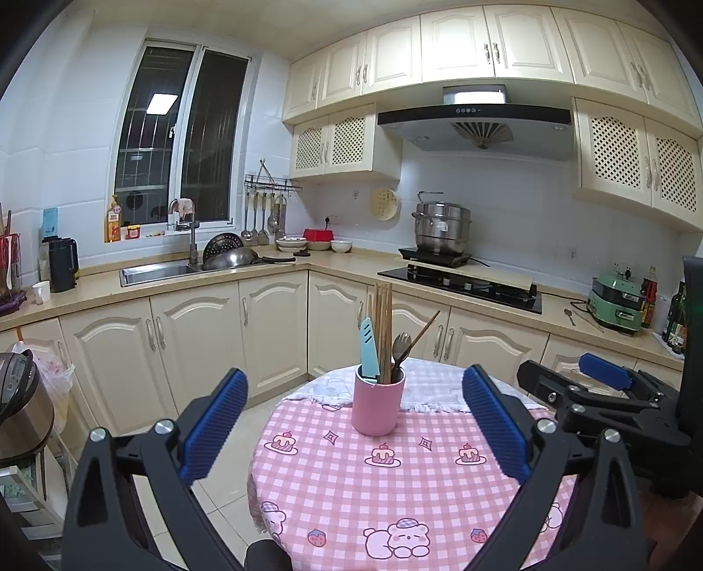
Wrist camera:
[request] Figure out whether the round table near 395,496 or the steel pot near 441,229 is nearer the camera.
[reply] round table
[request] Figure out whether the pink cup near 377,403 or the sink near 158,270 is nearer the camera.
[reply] pink cup
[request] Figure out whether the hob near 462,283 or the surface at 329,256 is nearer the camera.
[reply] hob near 462,283
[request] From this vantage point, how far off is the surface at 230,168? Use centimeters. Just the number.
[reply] 157.2
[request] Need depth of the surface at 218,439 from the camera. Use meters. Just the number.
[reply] 0.079
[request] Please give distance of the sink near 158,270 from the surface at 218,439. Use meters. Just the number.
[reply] 1.438
